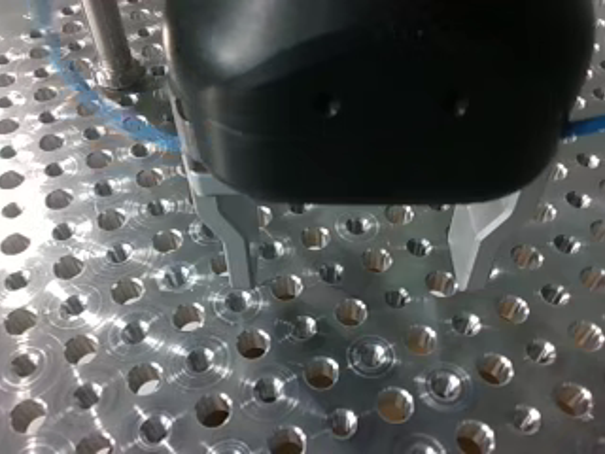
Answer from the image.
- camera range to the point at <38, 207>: 185 mm
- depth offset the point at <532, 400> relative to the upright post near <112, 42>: -66 mm
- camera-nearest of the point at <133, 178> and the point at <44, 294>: the point at <44, 294>
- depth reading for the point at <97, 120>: 212 mm
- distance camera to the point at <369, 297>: 162 mm
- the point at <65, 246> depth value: 175 mm
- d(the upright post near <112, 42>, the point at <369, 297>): 130 mm
